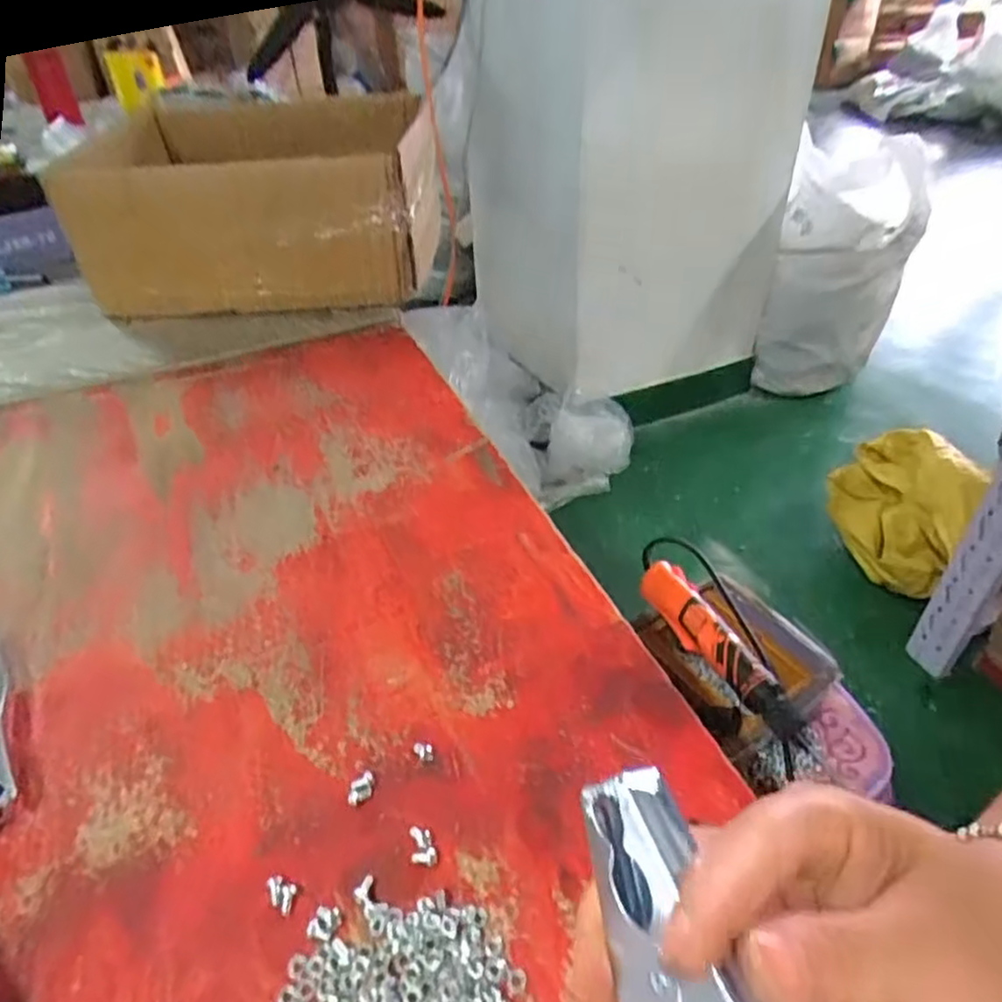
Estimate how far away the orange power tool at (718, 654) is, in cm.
71.9
